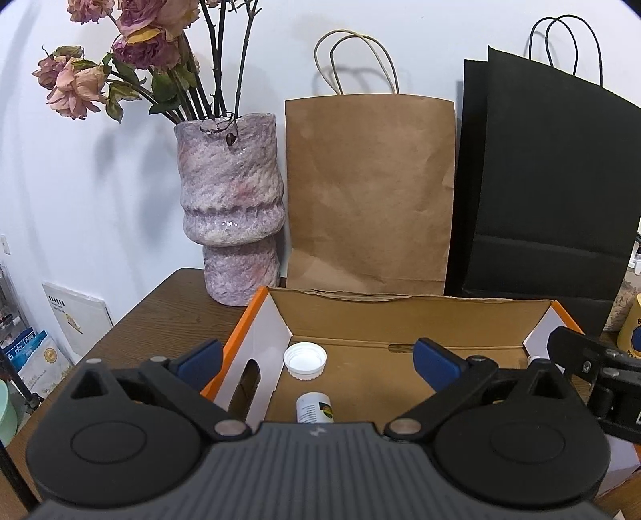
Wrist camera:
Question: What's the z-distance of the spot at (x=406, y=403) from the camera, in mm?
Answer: 252 mm

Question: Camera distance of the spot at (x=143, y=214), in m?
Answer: 0.50 m

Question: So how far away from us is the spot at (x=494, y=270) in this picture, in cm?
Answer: 29 cm

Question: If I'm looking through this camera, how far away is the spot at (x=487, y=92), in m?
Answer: 0.22 m

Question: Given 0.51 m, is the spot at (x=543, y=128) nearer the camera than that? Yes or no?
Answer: Yes

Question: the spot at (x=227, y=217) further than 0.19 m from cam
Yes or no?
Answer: Yes

